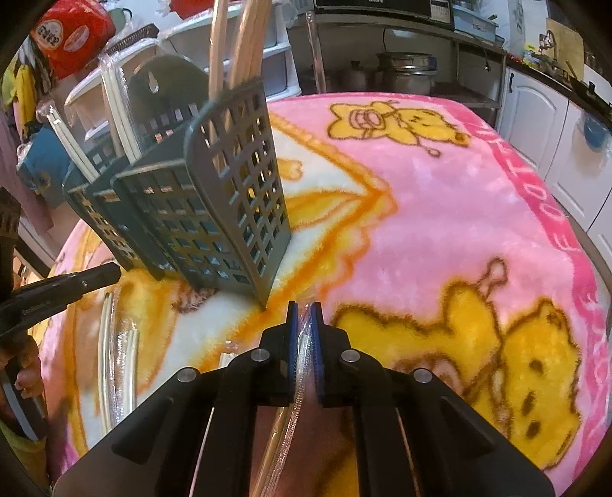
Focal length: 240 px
Check if the surface at (263,195) is closer to camera than the surface at (337,387). (Y/N)
N.
Please report the distance between the lens and the surface at (277,280). (in centimetres)
16.2 cm.
Find the distance between the surface at (426,292) and the camera. (in centimetres)
13.7 cm.
What's the z-distance of the surface at (317,222) from the camera, in centimetres?
18.9 cm.
Is the surface at (308,125) nearer the camera than the surface at (267,341), or is it the reverse?
The surface at (267,341).
What distance separates the surface at (426,292) from the surface at (317,222), in centimetres?
10.0 cm.
